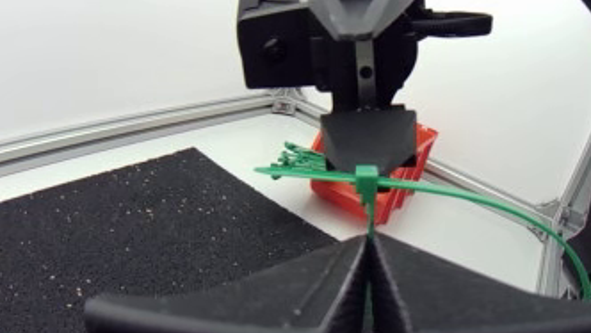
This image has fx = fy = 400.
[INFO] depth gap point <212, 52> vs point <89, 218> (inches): 13.4
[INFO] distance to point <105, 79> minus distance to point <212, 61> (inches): -7.1
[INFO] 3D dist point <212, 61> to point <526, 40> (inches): 24.9
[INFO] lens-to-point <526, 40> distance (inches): 25.7
